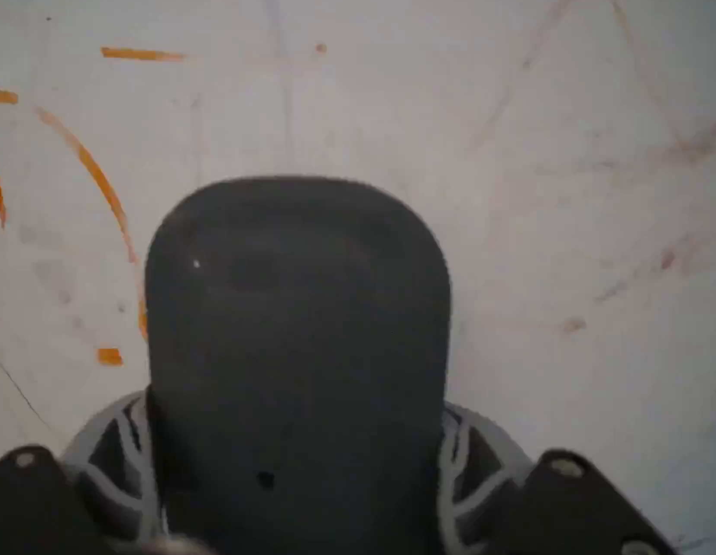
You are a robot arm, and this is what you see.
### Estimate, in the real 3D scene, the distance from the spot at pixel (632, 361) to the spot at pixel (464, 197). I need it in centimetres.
6.0

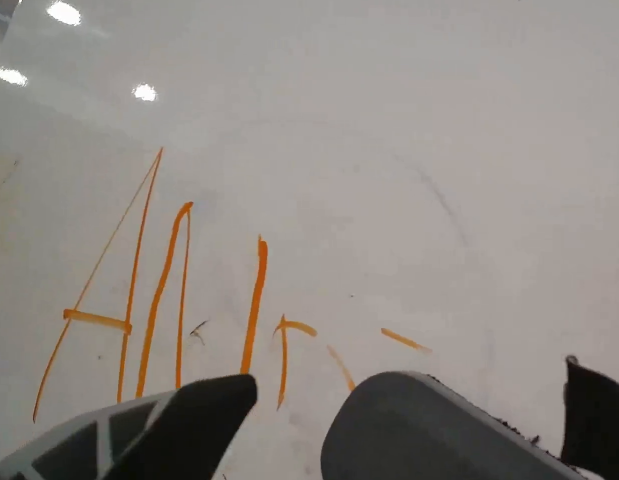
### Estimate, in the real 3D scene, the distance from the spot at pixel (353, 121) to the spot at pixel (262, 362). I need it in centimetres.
11.5

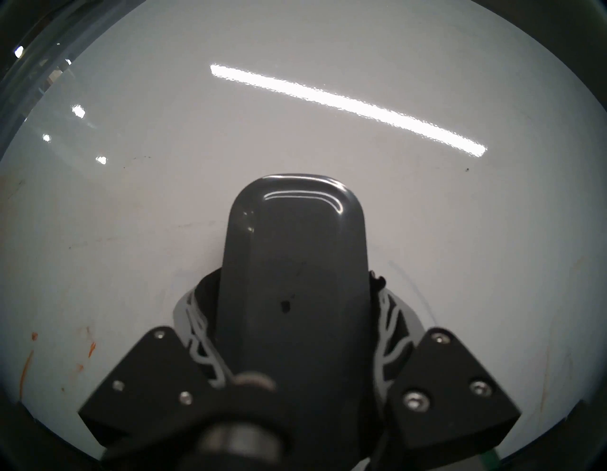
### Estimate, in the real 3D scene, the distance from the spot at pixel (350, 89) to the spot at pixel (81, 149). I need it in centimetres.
17.2

